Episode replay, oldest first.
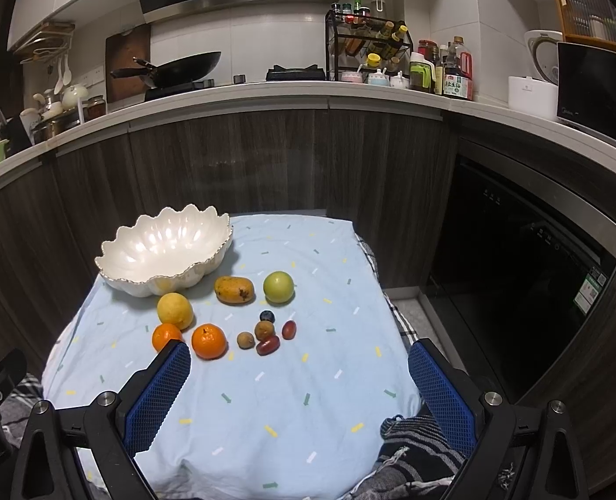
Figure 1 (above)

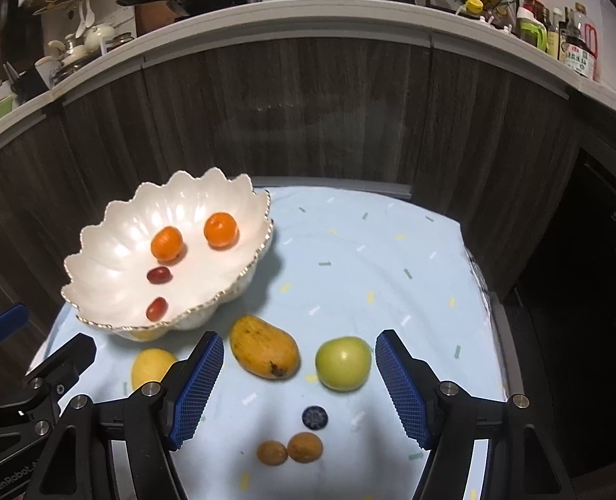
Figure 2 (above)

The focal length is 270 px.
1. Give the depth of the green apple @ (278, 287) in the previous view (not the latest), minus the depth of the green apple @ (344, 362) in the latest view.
200 millimetres
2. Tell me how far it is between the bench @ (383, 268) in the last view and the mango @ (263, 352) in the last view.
177 millimetres
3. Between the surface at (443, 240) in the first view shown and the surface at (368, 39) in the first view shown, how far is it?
845 millimetres
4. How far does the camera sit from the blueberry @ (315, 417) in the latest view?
186 millimetres
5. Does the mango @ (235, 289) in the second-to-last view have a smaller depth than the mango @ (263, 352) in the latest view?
No
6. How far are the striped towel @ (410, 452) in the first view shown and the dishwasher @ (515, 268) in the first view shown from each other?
542 millimetres
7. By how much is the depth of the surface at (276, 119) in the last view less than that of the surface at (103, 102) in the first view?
383 millimetres
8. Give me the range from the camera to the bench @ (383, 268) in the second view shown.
316 millimetres
